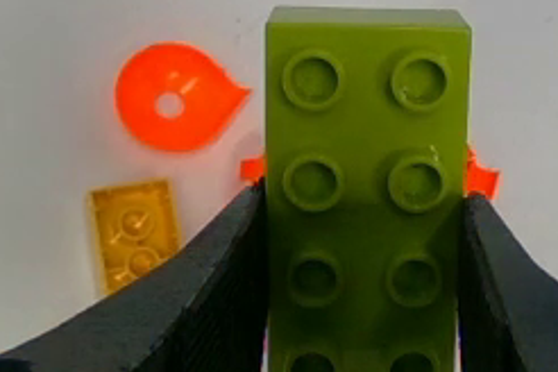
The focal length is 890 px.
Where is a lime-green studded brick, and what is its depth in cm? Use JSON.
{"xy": [366, 82], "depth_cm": 13.4}
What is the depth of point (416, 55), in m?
0.132
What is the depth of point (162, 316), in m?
0.091
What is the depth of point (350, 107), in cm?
13.5
